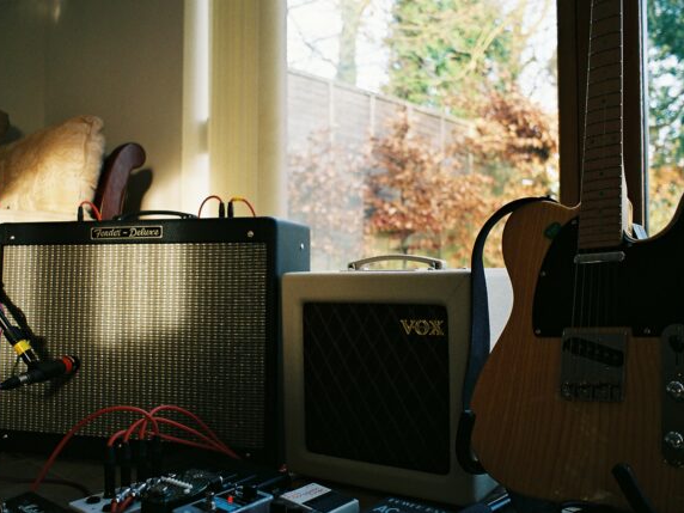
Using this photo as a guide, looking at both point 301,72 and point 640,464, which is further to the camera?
point 301,72

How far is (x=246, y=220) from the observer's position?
1.03 m

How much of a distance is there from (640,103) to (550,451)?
2.45ft

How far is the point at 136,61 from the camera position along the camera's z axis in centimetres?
199

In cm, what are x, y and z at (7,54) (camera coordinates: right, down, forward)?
(-127, -77, 239)

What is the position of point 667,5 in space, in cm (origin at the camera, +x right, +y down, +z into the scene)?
(64, -49, 126)

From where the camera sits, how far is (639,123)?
1.19m

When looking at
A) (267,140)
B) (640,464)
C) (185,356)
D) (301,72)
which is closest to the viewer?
(640,464)

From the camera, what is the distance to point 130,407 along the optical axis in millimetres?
1056

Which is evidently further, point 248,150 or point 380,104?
point 380,104

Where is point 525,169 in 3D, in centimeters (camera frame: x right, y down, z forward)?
(56, -27, 195)

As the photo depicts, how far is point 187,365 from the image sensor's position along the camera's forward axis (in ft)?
3.46

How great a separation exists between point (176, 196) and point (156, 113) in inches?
11.1

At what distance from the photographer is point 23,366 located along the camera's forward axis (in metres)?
1.14

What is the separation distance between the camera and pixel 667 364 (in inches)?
27.3

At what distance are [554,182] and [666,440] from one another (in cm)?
129

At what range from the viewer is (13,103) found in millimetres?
2395

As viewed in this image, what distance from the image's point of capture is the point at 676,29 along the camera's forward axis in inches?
49.3

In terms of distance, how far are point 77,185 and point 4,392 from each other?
27.7 inches

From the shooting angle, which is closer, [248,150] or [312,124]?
[248,150]

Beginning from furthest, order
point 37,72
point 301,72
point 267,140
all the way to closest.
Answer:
point 37,72 > point 301,72 > point 267,140

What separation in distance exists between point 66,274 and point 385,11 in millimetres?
1473

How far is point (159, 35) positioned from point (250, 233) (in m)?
1.16
